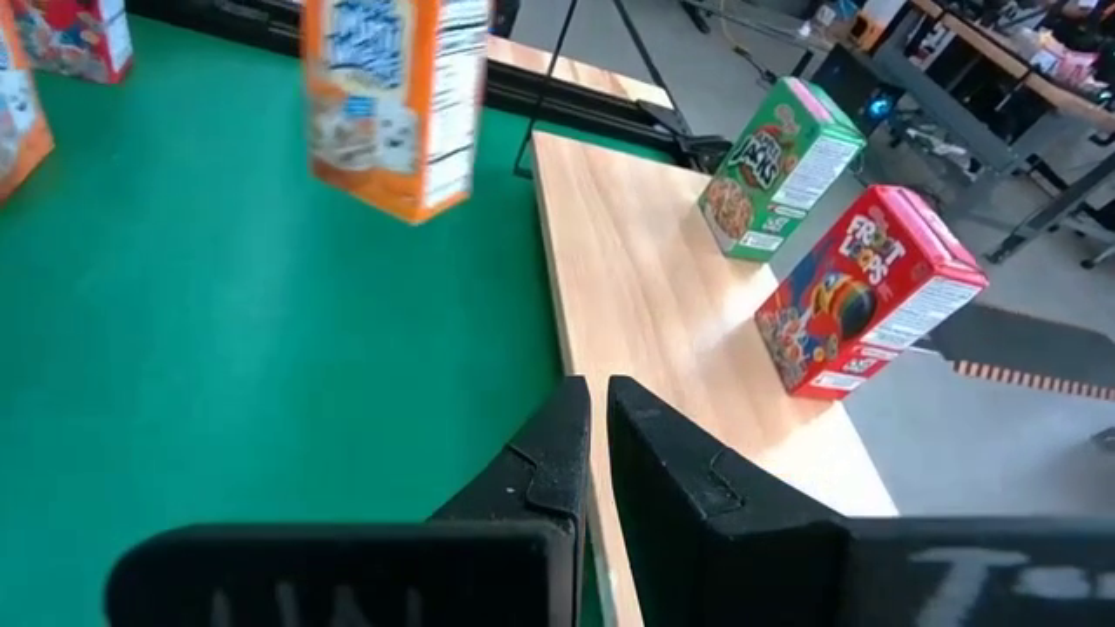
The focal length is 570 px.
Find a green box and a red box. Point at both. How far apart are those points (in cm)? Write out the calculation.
Green box: pixel (798, 145), depth ≈ 39.2 cm
Red box: pixel (889, 272), depth ≈ 31.3 cm
Difference across the image ≈ 9.5 cm
Depth difference = 39.2 − 31.3 = 7.9 cm
Distance = √(difference across the image² + depth difference²) = √(9.5² + 7.9²) = 12.4 cm
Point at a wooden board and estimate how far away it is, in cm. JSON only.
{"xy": [655, 302], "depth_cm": 38.7}
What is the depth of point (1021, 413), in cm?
200.0
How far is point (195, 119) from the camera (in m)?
0.413
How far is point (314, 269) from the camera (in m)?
0.356
